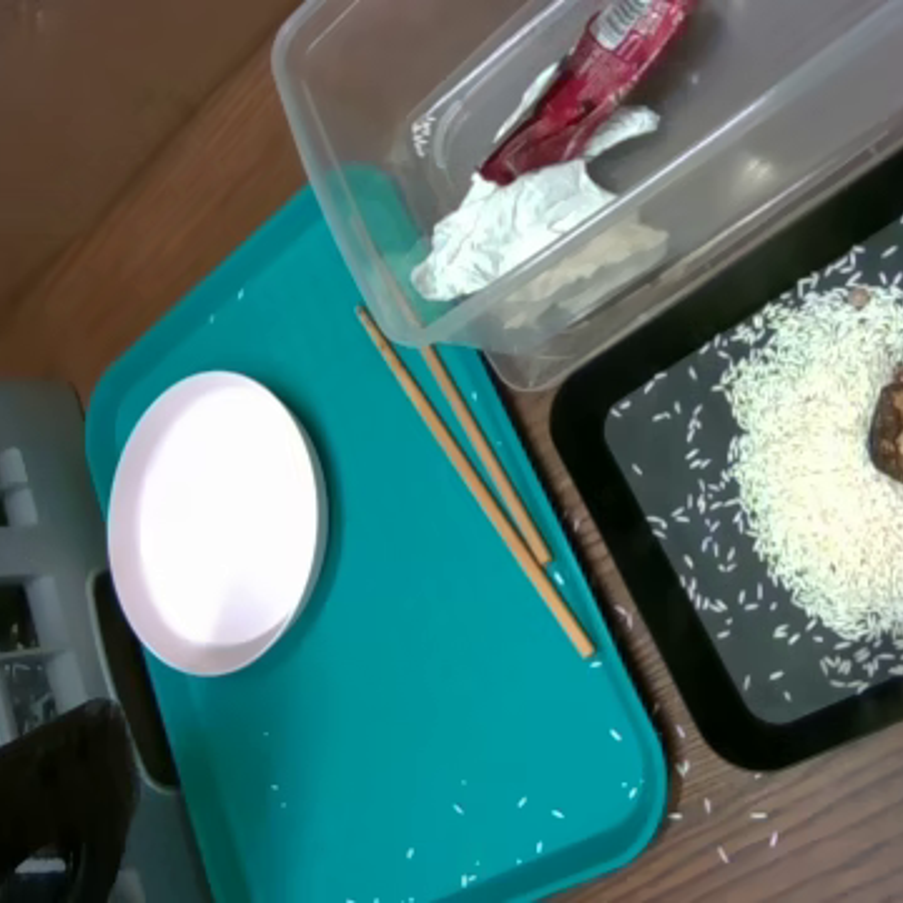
- I'm aiming for the teal tray at pixel x=422, y=763: left or right from here? Tell me briefly.
- Left, that's it.
- How far is the thin wooden chopstick at pixel x=507, y=538 from the end effector fingertips? Roughly is fine. Tell me briefly.
- Roughly 0.32m.
- I need the approach-axis distance from the fingertips to the teal tray at pixel x=422, y=763. Roughly is fine. Tell me briefly.
- Something like 0.25m.
- What vertical offset, in the gripper frame, lies between the teal tray at pixel x=422, y=763 and the gripper's approach axis? Roughly is fine. Answer in a sentence.
- Move 0.26m down.
